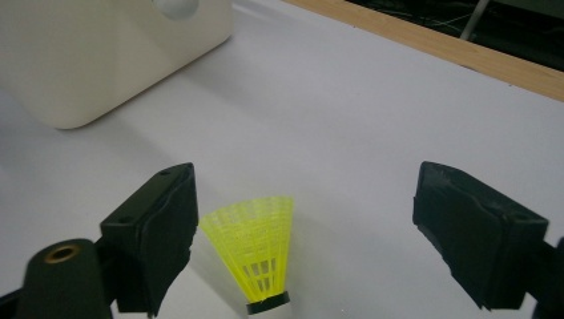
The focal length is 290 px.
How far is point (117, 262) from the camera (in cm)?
6.4
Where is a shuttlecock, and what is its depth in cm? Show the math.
Location: (248, 227)
Edge pixels: (246, 201), (246, 297)
Apparent size = 297 - 201 = 96 px
True size ~ 5.7 cm
Depth = focal length * true size / apparent size = 290 * 5.7 / 96 = 17.2 cm
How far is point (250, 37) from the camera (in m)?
0.381
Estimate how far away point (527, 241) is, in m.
0.062
